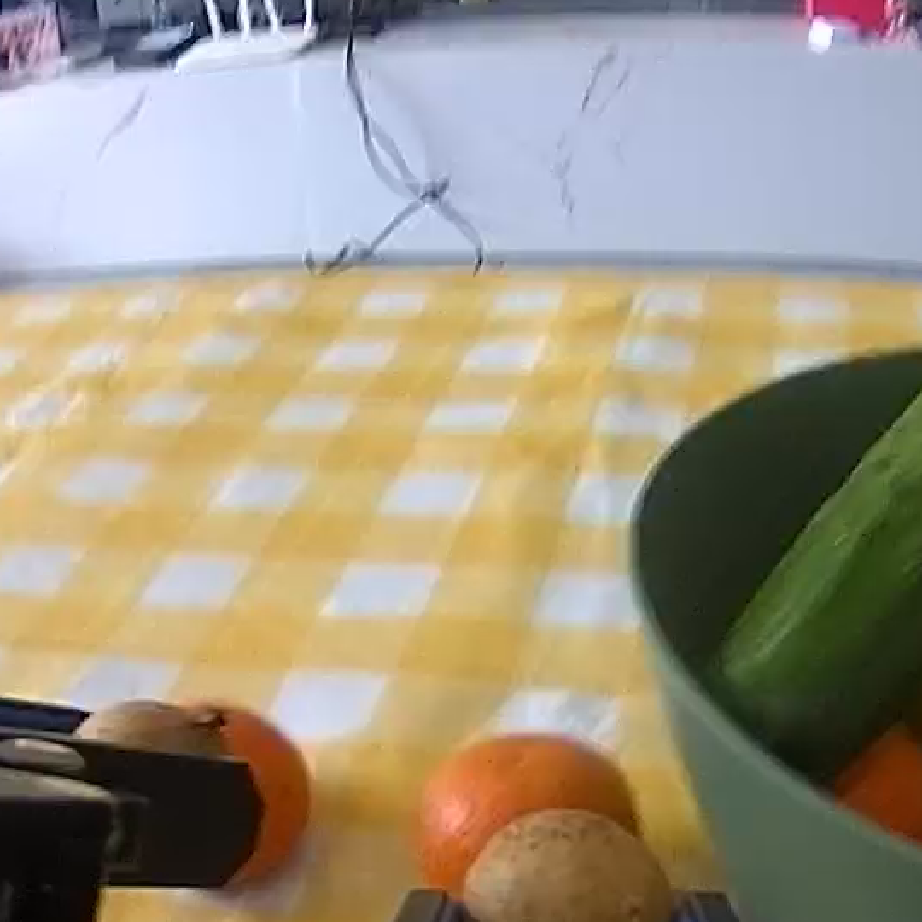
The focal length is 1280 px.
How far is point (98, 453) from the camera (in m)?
0.471
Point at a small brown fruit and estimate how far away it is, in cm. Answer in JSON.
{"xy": [566, 890], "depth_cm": 14.0}
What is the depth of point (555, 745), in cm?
26.6
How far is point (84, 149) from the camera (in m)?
1.763
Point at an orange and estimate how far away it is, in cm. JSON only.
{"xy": [507, 776], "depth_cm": 25.8}
